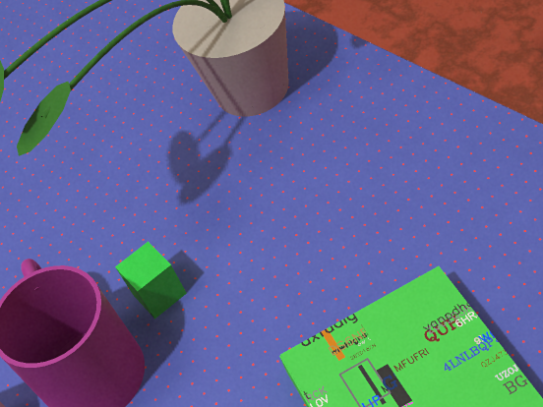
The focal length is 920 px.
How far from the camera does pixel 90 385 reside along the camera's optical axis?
0.592 metres

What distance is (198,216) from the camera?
0.715 m

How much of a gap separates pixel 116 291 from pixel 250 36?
0.713 feet

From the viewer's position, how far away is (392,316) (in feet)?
1.963

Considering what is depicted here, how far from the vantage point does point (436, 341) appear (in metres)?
0.581

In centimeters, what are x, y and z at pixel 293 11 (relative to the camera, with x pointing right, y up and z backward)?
(2.0, 17.4, -83.5)

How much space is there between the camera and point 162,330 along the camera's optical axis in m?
0.659

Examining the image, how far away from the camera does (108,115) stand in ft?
2.642

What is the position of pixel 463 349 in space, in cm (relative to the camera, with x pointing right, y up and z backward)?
(12.0, -9.1, -57.3)

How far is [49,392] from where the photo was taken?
0.590 metres

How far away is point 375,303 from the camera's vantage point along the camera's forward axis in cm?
60.7

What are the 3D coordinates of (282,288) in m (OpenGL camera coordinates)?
(0.008, -0.061, -0.659)

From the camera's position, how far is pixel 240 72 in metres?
0.715
